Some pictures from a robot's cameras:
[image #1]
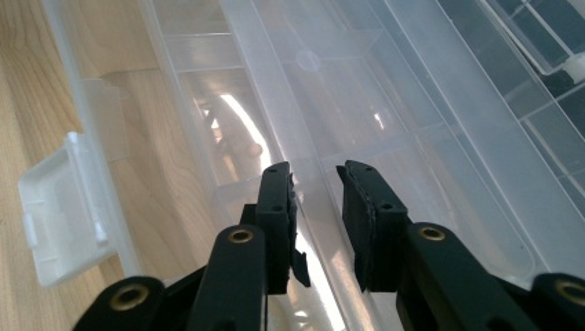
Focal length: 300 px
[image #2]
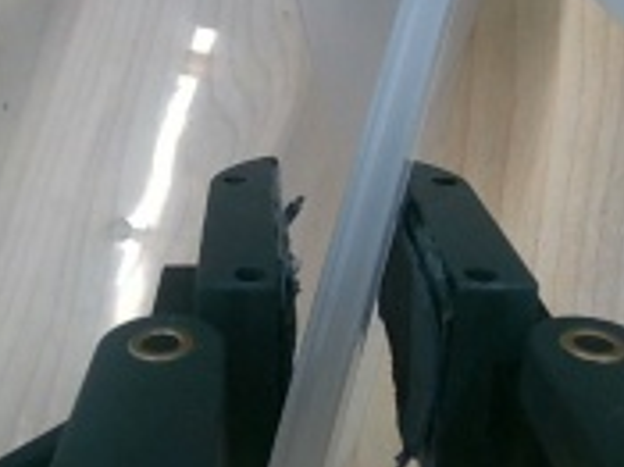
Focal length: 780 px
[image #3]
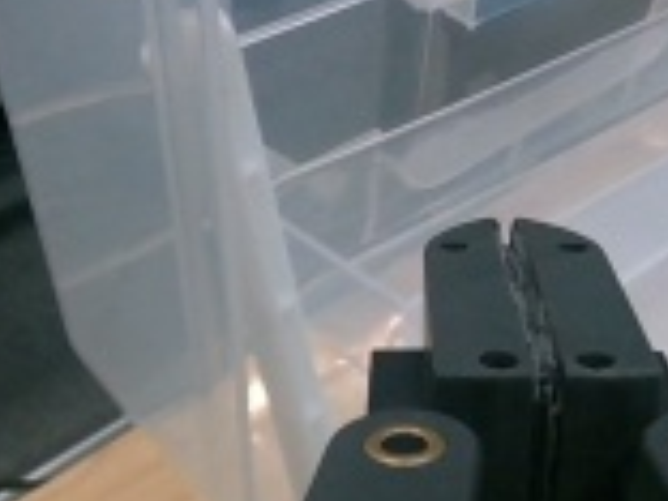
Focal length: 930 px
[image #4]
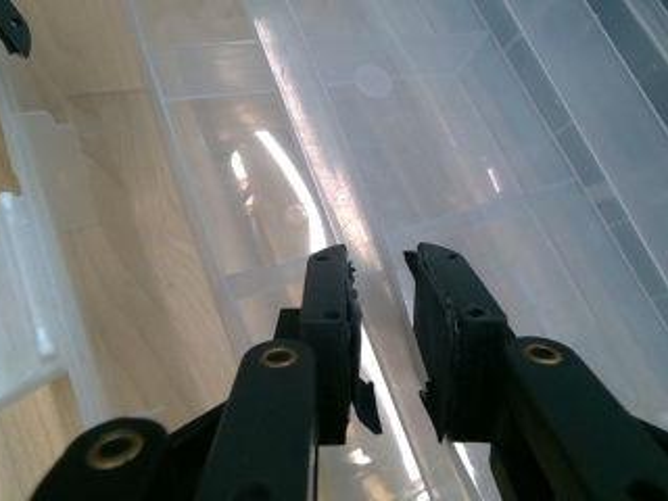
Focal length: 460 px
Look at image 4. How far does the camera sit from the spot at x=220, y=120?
Looks like 31 centimetres.
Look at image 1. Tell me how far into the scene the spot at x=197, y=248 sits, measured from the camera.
Looks like 25 centimetres.
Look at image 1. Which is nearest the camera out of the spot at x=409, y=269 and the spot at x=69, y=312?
Looks like the spot at x=409, y=269.
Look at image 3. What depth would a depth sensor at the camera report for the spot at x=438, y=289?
About 10 centimetres.
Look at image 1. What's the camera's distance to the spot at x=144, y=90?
Estimated at 29 centimetres.
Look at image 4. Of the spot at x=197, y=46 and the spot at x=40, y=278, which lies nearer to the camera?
The spot at x=40, y=278, it seems.
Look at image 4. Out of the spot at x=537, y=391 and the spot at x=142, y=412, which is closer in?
It looks like the spot at x=537, y=391 is nearer.
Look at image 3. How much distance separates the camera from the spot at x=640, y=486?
The depth is 7 centimetres.
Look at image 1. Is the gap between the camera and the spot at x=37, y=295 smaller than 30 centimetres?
Yes.
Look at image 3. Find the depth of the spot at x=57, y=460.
Its depth is about 131 centimetres.
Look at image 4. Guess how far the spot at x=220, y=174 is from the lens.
The depth is 30 centimetres.
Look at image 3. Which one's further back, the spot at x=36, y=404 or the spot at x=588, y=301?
The spot at x=36, y=404 lies farther out.
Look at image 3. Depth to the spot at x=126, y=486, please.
38 centimetres from the camera.
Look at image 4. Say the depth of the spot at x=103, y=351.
24 centimetres.
